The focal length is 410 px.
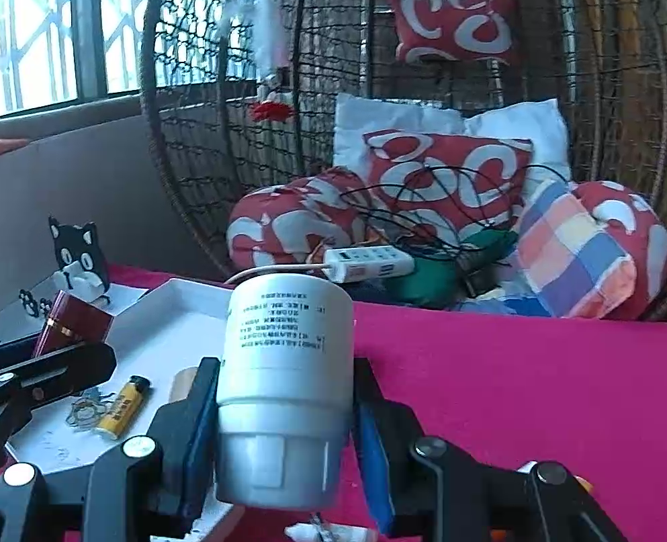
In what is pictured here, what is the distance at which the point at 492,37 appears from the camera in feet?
2.61

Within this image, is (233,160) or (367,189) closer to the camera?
(233,160)

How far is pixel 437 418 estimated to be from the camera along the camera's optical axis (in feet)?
1.14

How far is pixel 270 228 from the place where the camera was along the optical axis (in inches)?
22.97

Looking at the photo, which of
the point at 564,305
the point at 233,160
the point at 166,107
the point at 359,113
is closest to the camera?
the point at 564,305

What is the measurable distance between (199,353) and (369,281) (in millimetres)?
254

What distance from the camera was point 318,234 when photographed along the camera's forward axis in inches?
24.35

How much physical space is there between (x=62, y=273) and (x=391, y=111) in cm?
80.2

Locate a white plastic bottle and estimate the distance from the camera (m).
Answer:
(285, 377), 0.091 m

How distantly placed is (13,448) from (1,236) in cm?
35.6

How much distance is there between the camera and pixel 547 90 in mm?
859

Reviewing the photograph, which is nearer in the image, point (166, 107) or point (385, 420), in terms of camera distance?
point (385, 420)

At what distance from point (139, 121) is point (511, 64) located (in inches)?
34.31

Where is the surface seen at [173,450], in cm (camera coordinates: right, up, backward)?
(-3.2, -3.8, -7.6)

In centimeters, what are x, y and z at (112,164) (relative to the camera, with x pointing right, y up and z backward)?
(-41.9, 20.4, -69.1)

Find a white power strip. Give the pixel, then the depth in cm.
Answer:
(369, 264), 56.6 cm

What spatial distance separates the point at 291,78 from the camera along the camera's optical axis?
2.874 ft

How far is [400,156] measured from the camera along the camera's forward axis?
860 mm

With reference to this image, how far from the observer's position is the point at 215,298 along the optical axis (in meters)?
0.49
